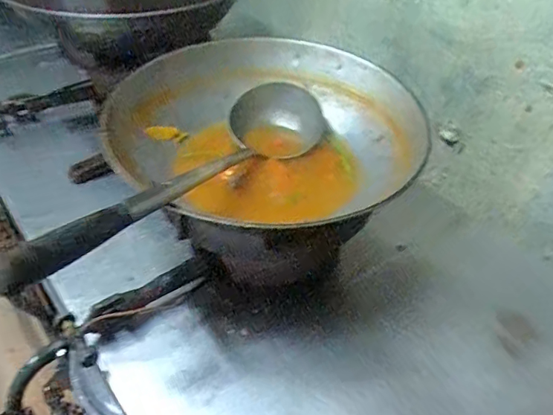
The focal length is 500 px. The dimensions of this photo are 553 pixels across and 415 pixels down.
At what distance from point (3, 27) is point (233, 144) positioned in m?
0.513

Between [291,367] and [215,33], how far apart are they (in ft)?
2.207

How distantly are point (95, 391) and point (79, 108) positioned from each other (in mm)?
569

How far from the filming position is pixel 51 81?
1233 millimetres

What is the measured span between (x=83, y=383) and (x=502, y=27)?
1.008 meters

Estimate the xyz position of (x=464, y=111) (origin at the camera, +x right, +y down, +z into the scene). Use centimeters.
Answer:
(35.9, -18.3, 95.0)

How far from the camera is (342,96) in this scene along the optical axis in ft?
2.534

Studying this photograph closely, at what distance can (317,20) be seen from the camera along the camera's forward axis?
115.2 centimetres

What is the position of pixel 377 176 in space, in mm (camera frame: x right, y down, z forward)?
(140, -43, 692)

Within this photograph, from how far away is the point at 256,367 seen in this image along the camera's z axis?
2.084 ft

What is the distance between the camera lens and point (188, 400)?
59.4 centimetres

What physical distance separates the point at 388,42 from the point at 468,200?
0.403 metres

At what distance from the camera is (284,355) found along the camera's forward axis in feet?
2.122

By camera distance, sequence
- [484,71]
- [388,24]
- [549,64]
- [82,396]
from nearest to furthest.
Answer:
[549,64]
[484,71]
[82,396]
[388,24]

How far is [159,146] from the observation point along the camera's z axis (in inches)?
29.30

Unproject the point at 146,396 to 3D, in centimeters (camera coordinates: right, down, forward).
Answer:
(-15.6, 22.8, 59.8)

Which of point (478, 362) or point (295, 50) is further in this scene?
point (295, 50)

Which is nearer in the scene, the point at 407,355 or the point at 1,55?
the point at 407,355

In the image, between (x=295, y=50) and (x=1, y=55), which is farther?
(x=1, y=55)

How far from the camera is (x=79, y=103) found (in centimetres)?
100.8

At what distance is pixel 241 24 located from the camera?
104.3 centimetres

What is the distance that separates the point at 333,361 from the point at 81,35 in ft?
2.255

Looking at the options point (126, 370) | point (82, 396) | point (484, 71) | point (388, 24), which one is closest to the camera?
point (126, 370)
